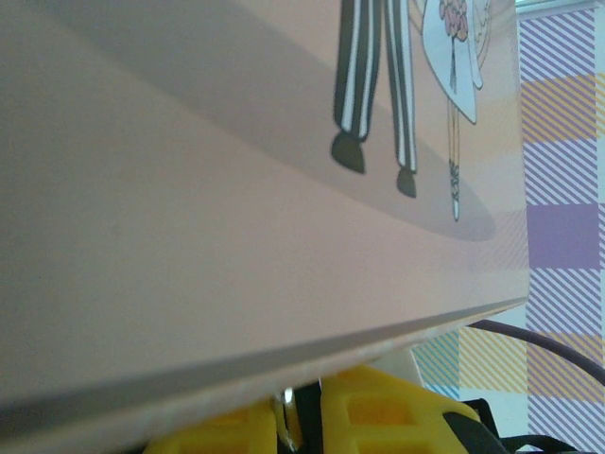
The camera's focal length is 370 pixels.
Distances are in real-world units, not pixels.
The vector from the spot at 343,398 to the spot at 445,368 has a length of 558 mm.
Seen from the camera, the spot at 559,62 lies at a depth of 518 mm.
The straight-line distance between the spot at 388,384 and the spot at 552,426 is 597 mm.
